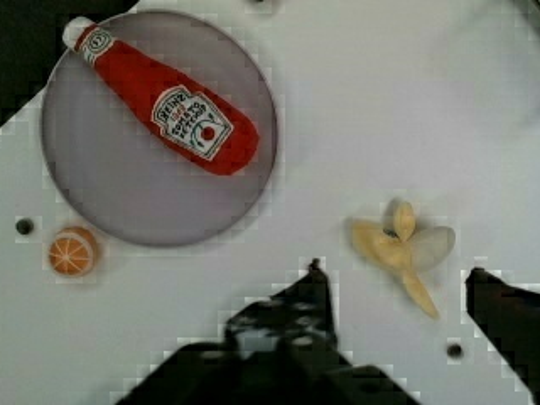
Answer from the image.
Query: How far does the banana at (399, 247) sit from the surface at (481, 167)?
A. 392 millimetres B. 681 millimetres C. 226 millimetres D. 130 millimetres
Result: D
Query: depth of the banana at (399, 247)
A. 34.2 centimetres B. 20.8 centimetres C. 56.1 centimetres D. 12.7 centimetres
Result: C
